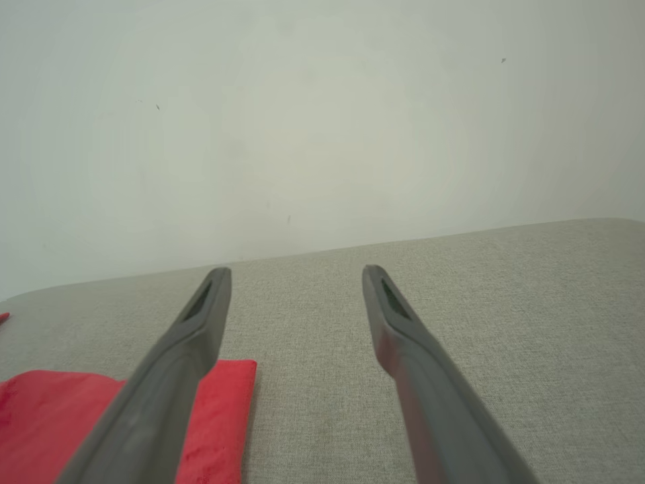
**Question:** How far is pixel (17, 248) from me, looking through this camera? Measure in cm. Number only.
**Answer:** 72.8

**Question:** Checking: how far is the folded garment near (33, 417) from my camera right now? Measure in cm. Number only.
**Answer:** 21.3

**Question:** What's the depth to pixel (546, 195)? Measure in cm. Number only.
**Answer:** 58.4

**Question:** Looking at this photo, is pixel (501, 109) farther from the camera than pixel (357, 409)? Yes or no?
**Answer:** Yes

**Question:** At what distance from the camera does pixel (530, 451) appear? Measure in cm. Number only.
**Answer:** 17.6

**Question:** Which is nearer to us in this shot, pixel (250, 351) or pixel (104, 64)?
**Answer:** pixel (250, 351)

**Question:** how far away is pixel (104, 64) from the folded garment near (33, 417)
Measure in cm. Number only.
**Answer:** 58.9

